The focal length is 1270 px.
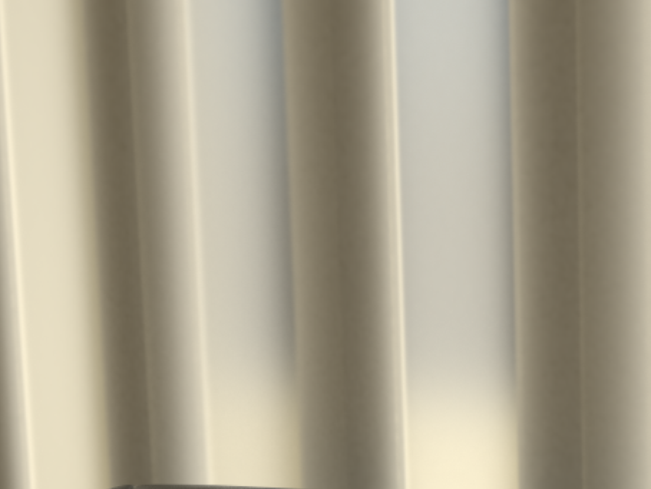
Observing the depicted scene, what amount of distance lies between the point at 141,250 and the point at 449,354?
0.83 m

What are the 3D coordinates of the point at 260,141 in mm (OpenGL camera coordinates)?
(-140, 224, -2810)

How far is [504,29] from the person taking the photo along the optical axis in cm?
248

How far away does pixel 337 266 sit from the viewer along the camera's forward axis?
2726 mm

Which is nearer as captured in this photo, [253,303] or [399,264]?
[399,264]

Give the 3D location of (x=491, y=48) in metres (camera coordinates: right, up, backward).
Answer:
(0.33, 0.38, -2.49)

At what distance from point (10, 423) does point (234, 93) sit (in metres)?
1.09

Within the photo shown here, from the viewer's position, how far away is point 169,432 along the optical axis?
9.88 ft

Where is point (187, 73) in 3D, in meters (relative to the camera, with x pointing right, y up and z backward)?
(-0.31, 0.38, -2.90)

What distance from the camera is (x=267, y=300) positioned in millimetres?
2832

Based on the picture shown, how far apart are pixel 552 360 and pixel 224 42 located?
1.01 m

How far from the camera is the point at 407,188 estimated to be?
262cm

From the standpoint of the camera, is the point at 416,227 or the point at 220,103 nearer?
the point at 416,227

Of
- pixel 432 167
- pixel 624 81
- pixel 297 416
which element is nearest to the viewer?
pixel 624 81

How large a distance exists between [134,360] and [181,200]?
41cm

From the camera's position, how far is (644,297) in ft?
7.74

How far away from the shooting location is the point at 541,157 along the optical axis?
96.6 inches

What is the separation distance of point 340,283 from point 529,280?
44 centimetres

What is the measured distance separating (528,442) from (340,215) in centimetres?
62

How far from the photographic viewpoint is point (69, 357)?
3166mm

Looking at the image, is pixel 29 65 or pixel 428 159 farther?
pixel 29 65

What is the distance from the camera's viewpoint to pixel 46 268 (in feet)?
10.4

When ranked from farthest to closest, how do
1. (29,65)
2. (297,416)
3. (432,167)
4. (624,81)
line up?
(29,65)
(297,416)
(432,167)
(624,81)
